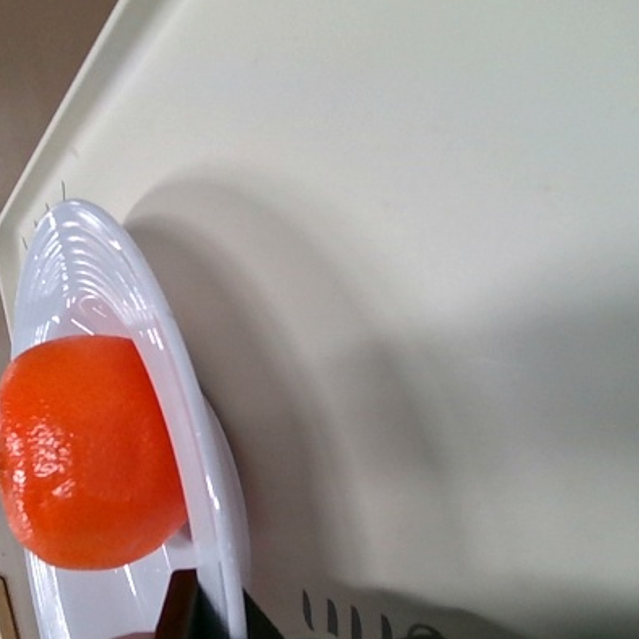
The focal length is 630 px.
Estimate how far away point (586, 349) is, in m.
0.100
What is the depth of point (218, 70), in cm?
17.0
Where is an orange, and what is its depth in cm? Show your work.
Pixel: (88, 482)
Edges: (51, 340), (111, 566)
Size in pixels = sqrt((111 - 51)**2 + (566 - 340)**2) = 234 px
True size ~ 6.9 cm
Depth = focal length * true size / size in pixels = 630 * 6.9 / 234 = 18.6 cm
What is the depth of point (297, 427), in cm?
16.9
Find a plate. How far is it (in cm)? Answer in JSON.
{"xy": [85, 283], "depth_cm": 21.1}
